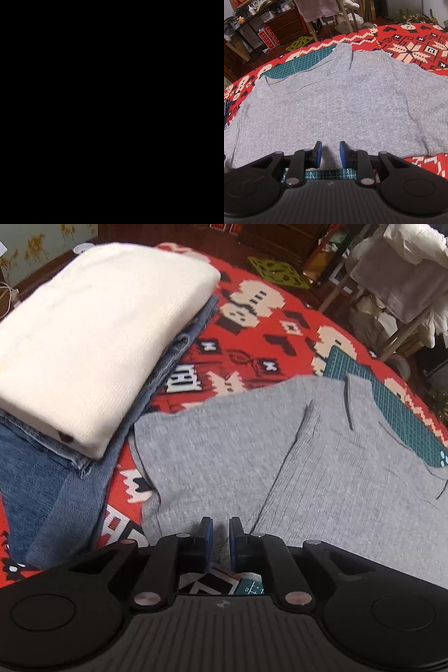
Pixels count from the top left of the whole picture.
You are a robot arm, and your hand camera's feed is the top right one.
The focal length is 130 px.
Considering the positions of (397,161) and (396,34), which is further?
(396,34)

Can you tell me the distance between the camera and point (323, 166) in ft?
0.545

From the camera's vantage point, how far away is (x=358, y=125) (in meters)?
0.180

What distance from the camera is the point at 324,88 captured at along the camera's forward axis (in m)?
0.226

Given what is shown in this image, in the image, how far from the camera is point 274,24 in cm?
133.4

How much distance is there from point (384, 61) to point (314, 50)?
0.207 metres

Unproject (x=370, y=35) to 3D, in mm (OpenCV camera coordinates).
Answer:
(97, -210, 297)

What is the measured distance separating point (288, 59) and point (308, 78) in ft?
0.524

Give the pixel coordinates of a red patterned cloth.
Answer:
[438,50]

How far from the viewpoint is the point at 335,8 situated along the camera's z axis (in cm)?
69.4

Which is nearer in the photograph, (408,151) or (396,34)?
(408,151)

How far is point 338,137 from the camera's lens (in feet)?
0.592

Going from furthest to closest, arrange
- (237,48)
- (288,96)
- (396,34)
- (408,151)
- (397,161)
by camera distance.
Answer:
(237,48) > (396,34) > (288,96) > (408,151) > (397,161)

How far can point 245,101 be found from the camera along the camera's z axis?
0.309m

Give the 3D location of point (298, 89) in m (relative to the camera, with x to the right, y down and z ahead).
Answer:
(-0.074, -0.046, 0.247)

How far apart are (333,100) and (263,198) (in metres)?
0.183

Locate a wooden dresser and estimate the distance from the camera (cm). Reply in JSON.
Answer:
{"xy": [286, 25], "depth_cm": 138.8}

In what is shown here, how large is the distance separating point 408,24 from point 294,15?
1591 millimetres

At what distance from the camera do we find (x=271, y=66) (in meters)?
0.377
